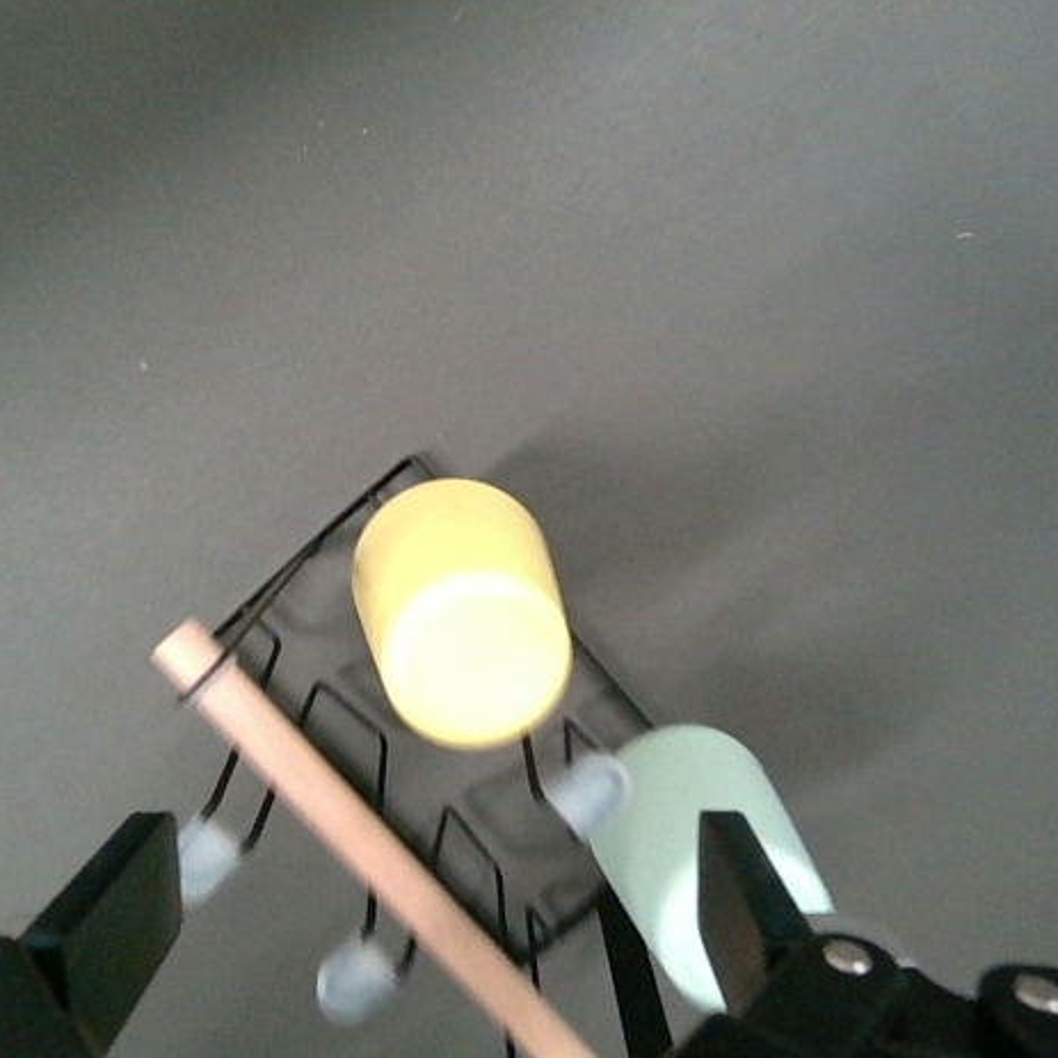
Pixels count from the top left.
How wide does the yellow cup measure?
58 millimetres

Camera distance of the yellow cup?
257 millimetres

